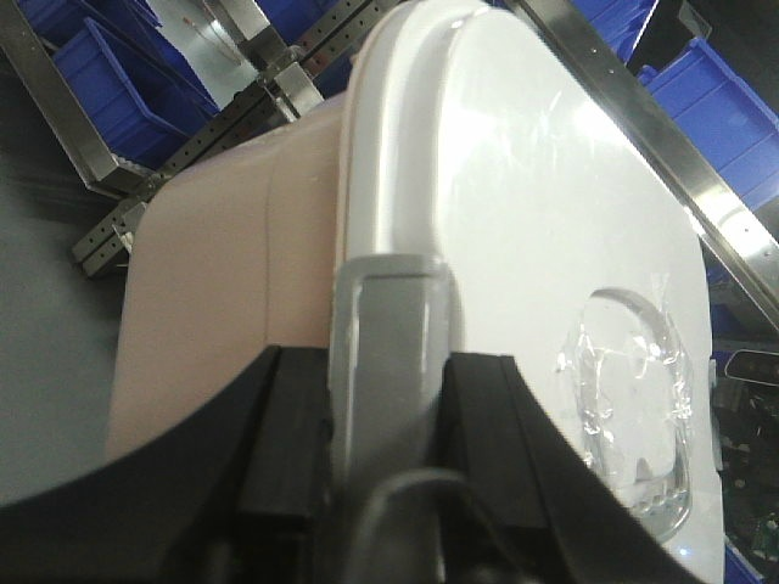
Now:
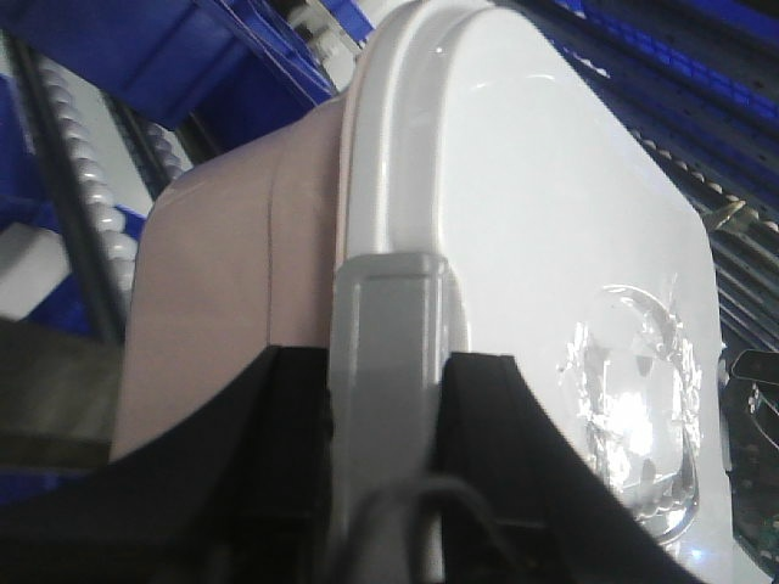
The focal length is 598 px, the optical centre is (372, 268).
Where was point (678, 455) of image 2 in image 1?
[671, 455]
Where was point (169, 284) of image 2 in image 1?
[168, 285]
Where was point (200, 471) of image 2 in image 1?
on the gripper
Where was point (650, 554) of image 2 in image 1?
on the gripper
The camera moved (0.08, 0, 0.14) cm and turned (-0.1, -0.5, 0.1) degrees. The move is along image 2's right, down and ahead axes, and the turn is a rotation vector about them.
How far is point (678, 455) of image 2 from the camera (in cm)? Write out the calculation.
Same point in image 1: (671, 455)
Lens distortion: small
Corrected for the turn = (671, 455) rotated by (0.1, 0.5, -0.1) degrees = (678, 454)
Parallax in y = 454 - 455 = -1 px, too small to triangulate
Estimated depth ≈ 24.5 cm
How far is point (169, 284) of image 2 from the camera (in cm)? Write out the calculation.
Same point in image 1: (168, 285)
Lens distortion: small
Corrected for the turn = (168, 285) rotated by (0.1, 0.5, -0.1) degrees = (174, 284)
Parallax in x = 174 - 169 = 5 px, too small to triangulate
Estimated depth ≈ 16.3 cm
